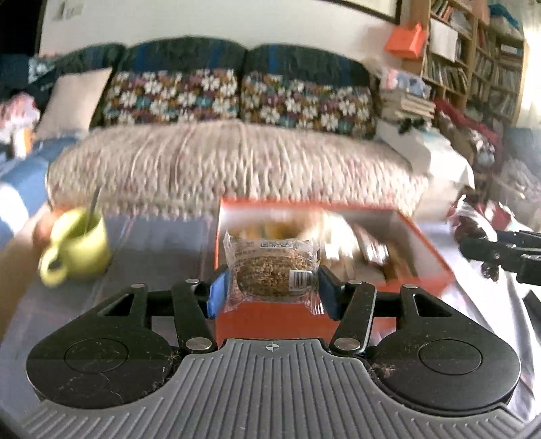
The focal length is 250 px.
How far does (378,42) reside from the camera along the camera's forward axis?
1478 millimetres

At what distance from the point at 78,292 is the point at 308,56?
1551 millimetres

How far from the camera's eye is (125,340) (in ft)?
0.181

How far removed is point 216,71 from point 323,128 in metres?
0.639

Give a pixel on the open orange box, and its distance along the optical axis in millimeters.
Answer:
[423, 243], 319 millimeters

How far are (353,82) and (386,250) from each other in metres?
1.345

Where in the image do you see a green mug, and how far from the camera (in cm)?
(81, 250), 26.6 cm

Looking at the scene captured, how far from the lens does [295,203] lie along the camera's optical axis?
35.6cm

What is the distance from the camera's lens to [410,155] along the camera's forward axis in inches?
40.42

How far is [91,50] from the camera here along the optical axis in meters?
1.033

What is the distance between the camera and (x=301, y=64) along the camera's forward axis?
1.288 meters

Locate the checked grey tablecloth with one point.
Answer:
(156, 270)

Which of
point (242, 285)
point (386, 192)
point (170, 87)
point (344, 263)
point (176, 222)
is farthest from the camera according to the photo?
point (170, 87)

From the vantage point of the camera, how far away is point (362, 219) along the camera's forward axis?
1.268 feet

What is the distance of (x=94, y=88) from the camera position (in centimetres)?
95.5

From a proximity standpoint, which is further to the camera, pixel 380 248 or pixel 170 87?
pixel 170 87

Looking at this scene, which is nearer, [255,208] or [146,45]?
[255,208]

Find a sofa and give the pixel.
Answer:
(237, 159)

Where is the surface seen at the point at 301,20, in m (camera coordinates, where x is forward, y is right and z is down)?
(1.323, 0.171, -1.279)

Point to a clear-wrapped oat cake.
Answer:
[272,268]

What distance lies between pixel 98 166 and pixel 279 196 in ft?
2.009

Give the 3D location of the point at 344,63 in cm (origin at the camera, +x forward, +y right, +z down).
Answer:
(134.8, 42.9, -92.9)
